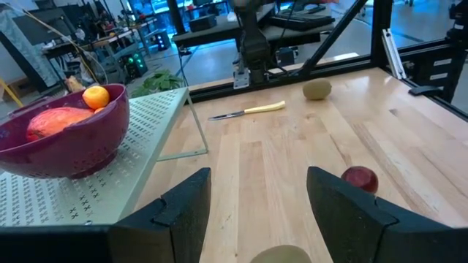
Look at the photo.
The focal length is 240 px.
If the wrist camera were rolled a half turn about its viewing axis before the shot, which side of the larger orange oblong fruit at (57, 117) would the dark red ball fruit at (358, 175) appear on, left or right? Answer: Left
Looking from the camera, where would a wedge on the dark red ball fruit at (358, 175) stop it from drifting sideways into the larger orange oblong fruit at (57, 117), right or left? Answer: Left
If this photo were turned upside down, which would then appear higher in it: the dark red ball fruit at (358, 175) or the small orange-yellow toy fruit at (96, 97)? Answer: The dark red ball fruit
